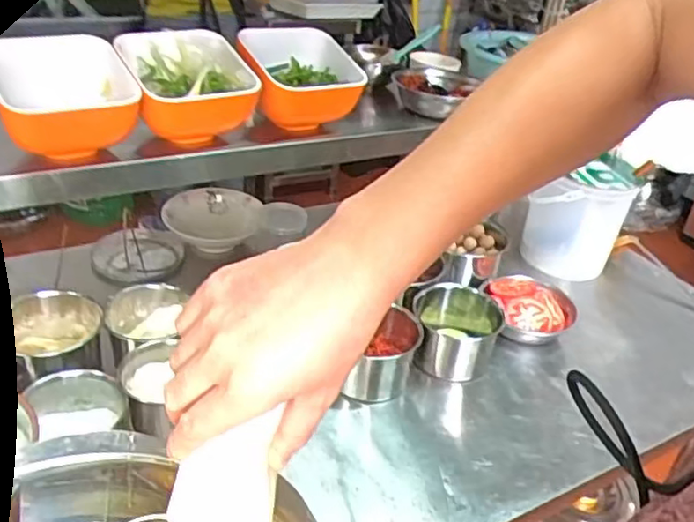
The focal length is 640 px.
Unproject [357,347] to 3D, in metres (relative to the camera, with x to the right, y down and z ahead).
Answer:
(0.006, 0.049, 0.359)

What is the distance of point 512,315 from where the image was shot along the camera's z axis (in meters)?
1.01

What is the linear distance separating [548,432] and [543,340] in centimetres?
18.5

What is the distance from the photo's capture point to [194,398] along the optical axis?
0.37 meters

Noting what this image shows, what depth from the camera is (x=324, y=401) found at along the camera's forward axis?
37.8 cm

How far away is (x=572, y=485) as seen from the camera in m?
0.81

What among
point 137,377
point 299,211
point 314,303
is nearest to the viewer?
point 314,303

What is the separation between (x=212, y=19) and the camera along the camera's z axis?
1.95 meters

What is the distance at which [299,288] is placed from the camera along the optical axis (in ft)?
1.15

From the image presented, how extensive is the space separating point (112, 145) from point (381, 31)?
6.608 feet

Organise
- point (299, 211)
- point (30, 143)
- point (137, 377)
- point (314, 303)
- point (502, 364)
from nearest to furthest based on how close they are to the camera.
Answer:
point (314, 303)
point (30, 143)
point (137, 377)
point (502, 364)
point (299, 211)

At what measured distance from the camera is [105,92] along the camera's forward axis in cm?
83.0

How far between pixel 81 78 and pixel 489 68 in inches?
25.53

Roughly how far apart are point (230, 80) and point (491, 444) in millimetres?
593

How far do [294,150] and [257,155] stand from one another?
56 mm

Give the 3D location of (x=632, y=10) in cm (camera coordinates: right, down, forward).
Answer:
(16.9, -14.9, 38.0)

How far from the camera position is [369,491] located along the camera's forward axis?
0.77 m

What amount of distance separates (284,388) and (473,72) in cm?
89.0

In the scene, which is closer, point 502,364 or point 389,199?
point 389,199

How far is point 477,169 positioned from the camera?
36.7cm

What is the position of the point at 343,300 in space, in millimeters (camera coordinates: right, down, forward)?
(-2, 21, 347)

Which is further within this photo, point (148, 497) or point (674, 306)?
point (674, 306)

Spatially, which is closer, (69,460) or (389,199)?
(389,199)
